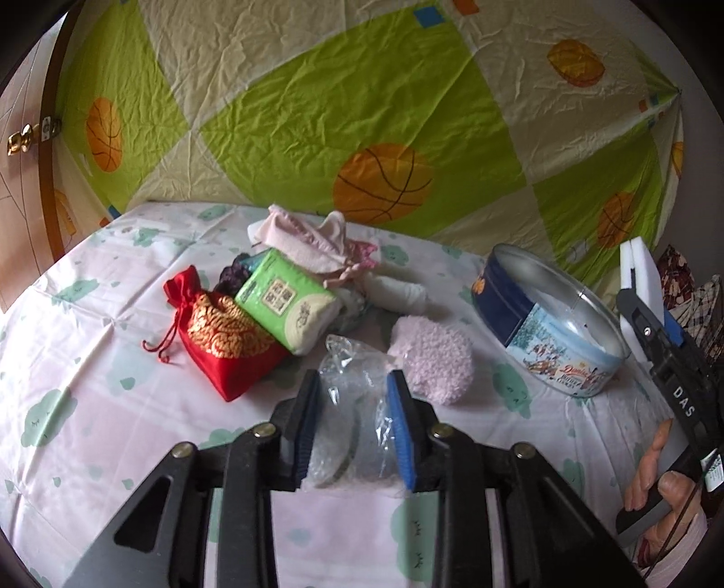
**what is distance of the red drawstring pouch at pixel 217,339 to the camera**
around 16.5 centimetres

**what is distance of pixel 487,459 to the camera**
around 7.0 centimetres

**what is distance of the rolled white cloth at pixel 398,292 to the camera**
around 27.0 centimetres

**what is distance of the tin at pixel 550,326 to the camera**
around 22.6 centimetres

**what is distance of the green tissue pack at pixel 288,301 to the camera**
around 19.1 centimetres

**what is distance of pixel 342,478 to the camera**
around 10.2 centimetres

